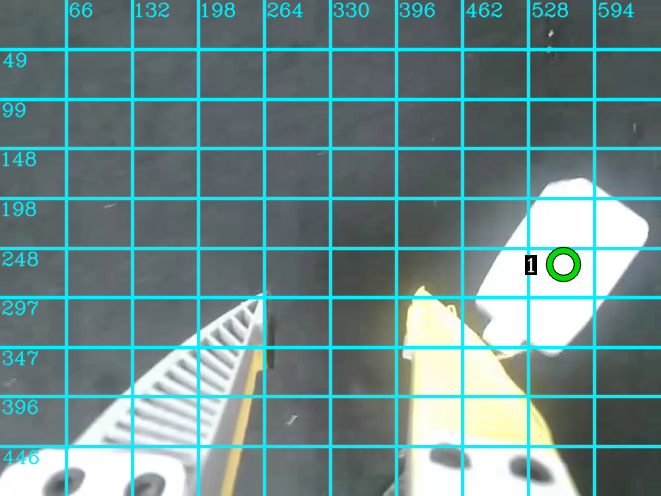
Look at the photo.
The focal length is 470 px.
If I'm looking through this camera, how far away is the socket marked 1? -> 6in
